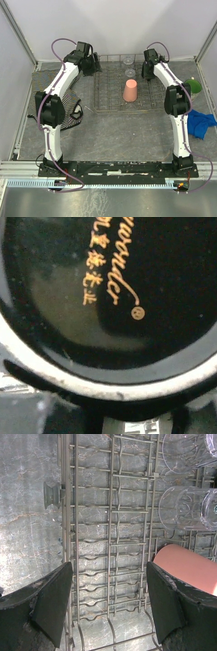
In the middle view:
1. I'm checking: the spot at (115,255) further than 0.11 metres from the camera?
no
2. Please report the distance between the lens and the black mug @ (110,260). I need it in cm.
6 centimetres
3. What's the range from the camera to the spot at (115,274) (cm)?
6 centimetres
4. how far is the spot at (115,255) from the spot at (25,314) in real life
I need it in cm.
3 centimetres
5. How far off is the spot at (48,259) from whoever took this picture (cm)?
7 centimetres
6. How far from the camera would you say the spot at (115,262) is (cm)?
6 centimetres
